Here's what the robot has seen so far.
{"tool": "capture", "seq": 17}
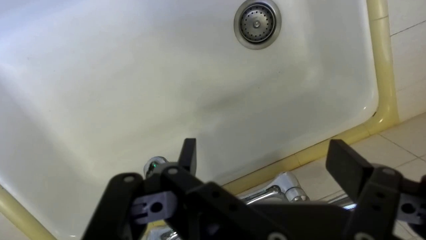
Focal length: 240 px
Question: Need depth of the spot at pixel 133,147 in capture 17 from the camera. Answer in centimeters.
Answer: 62.2

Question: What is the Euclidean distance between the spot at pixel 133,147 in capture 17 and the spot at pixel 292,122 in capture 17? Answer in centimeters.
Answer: 40.1

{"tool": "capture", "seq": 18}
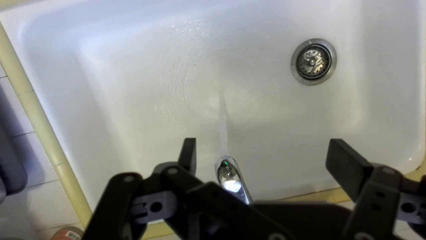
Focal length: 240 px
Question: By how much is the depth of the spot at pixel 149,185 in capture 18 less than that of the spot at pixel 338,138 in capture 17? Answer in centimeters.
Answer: 39.0

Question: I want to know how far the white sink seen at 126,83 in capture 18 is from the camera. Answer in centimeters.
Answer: 61.5

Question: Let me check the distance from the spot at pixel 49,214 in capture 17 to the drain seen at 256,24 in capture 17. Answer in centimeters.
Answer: 59.7

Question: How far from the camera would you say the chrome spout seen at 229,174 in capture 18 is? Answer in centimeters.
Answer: 27.1

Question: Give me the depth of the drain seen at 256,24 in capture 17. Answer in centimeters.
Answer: 55.4

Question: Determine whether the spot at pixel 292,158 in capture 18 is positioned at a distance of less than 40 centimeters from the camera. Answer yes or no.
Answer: No

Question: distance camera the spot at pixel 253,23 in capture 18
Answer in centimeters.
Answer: 57.1

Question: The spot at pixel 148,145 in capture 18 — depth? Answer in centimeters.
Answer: 66.7

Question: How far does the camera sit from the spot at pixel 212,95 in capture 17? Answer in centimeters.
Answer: 59.7

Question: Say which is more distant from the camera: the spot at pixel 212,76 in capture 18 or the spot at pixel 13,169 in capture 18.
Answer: spot at pixel 212,76 in capture 18

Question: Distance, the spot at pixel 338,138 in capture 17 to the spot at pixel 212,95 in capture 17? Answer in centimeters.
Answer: 29.3

